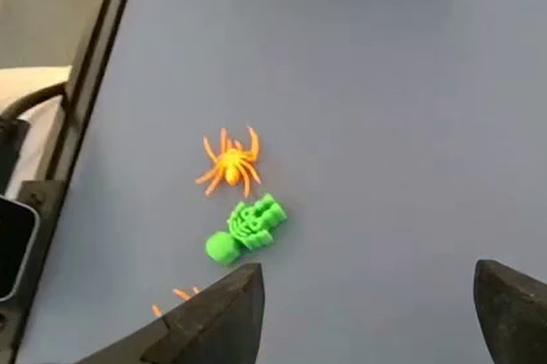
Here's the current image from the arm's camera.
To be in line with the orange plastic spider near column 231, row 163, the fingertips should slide 2 inches left.
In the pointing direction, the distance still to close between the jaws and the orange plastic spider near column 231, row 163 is 4 inches.
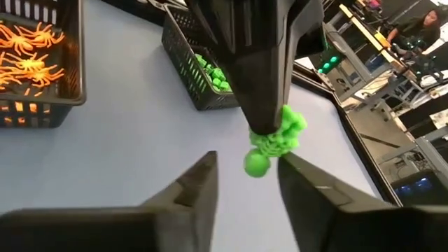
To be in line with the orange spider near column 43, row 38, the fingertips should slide 7 inches left.
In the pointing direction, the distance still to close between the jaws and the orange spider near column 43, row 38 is 5 inches.
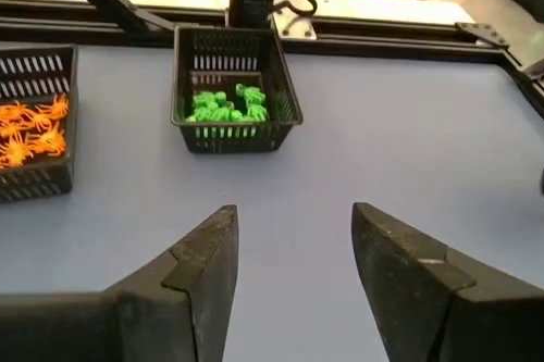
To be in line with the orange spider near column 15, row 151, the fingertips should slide 9 inches left.
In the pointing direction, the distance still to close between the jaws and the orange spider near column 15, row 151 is 8 inches.
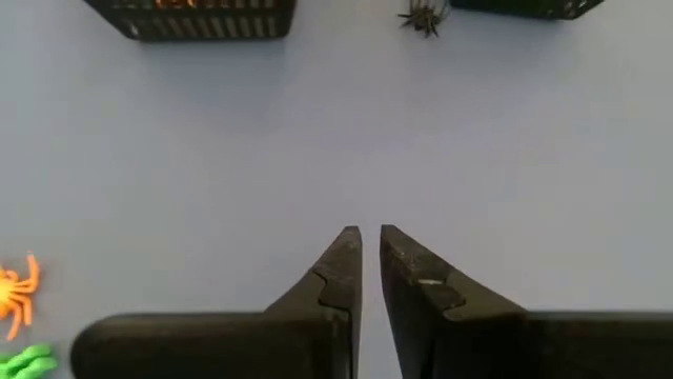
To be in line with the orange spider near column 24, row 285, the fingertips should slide 6 inches left.
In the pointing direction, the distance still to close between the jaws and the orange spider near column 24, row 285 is 1 inch.
